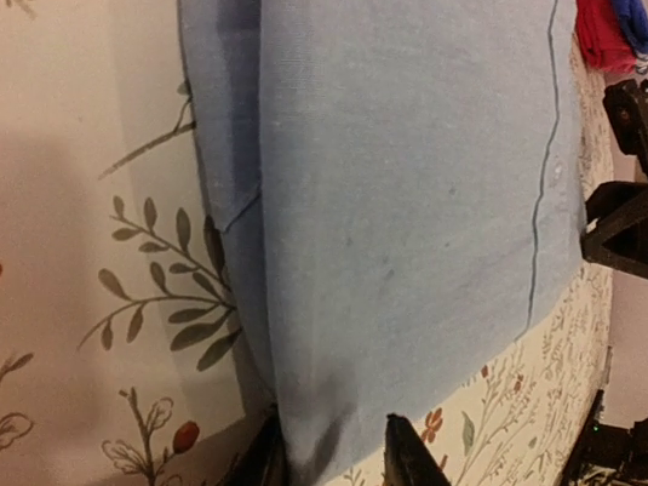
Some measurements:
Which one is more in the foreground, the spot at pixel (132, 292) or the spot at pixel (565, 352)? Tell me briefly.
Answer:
The spot at pixel (132, 292), I think.
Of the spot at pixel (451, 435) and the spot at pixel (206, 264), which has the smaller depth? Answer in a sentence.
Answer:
The closer one is the spot at pixel (206, 264).
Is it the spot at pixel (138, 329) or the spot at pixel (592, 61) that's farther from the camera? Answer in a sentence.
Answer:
The more distant is the spot at pixel (592, 61).
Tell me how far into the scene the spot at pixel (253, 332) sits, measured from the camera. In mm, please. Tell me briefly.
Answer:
Somewhere near 89 mm.
